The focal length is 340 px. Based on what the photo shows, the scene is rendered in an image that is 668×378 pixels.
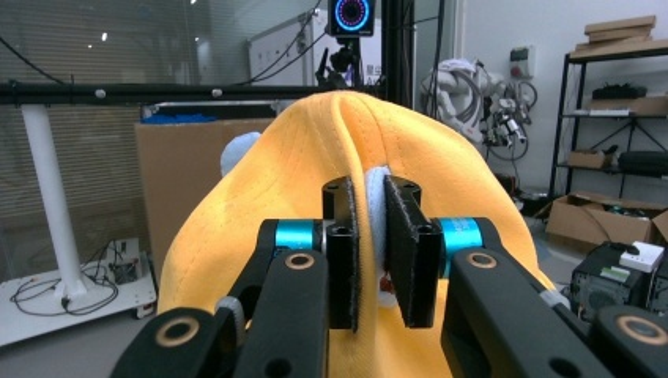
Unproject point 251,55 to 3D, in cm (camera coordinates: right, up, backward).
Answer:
(-53.6, 86.0, -221.7)

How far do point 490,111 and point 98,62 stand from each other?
270.0 cm

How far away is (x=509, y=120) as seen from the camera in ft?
8.598

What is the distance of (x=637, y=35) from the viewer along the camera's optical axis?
2.243 metres

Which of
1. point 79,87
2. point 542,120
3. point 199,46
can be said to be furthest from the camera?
point 542,120

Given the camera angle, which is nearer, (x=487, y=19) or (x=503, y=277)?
(x=503, y=277)

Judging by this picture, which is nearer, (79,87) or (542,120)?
(79,87)

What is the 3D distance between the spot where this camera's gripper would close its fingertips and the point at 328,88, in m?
0.978

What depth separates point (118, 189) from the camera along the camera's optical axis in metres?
1.918

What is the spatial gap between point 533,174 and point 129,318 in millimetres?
3141

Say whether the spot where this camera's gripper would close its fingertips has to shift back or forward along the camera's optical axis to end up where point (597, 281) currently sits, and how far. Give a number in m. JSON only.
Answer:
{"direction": "forward", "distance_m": 1.062}

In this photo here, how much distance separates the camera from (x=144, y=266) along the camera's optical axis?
1.933 metres

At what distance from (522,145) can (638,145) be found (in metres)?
0.785

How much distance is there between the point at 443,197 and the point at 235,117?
174.8 centimetres

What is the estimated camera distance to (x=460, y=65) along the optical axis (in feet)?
8.487

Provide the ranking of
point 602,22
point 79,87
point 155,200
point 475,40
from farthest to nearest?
point 475,40 > point 602,22 > point 155,200 > point 79,87

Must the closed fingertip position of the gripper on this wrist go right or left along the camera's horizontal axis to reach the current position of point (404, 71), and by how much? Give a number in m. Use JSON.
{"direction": "right", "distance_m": 0.222}

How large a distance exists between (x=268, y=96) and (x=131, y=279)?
56.96 inches

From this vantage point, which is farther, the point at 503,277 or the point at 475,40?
the point at 475,40

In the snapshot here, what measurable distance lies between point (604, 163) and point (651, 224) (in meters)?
0.705

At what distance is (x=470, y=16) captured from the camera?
10.927ft

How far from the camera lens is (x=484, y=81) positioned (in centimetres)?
274.6

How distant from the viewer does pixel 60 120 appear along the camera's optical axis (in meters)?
1.717

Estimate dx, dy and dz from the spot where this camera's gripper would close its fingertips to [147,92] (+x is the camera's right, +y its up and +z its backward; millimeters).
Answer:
(-434, 226, -664)

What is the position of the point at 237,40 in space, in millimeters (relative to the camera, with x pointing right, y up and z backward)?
(-620, 949, -2185)

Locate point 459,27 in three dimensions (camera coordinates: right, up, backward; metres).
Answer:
(1.255, 1.612, -3.414)

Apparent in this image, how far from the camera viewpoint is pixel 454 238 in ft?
0.261
